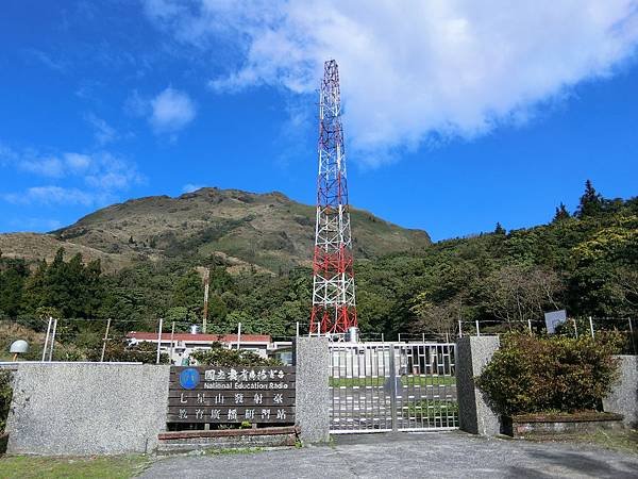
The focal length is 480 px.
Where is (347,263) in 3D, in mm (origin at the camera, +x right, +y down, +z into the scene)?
(1593, 1352, 27344)

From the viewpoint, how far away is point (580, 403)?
7973 millimetres

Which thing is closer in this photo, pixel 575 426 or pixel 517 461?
pixel 517 461

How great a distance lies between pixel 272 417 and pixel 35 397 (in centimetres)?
337

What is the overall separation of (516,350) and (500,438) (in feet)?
4.54

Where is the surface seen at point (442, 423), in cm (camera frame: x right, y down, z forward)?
(224, 332, 876)

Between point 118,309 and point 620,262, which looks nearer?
point 620,262

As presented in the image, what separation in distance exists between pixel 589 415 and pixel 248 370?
5433 millimetres

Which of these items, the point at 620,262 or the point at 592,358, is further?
the point at 620,262

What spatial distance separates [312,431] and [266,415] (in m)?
0.76

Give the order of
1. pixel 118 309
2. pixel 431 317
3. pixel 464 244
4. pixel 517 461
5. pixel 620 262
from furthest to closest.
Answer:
pixel 464 244
pixel 118 309
pixel 431 317
pixel 620 262
pixel 517 461

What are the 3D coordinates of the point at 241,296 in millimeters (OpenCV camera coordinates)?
(-9392, 6931, 58938)

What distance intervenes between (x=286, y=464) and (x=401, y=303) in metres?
37.1

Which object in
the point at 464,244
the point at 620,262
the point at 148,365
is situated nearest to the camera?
the point at 148,365

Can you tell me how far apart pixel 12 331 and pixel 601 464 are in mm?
36106

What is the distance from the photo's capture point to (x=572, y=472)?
5555 mm

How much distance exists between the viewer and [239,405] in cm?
739

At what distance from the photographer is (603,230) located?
32.3m

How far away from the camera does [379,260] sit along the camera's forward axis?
70.9 metres

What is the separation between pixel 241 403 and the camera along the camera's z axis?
7402mm

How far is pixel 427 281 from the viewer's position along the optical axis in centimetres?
4138

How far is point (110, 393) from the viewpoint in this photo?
275 inches

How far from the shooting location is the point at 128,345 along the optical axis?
22.3 metres
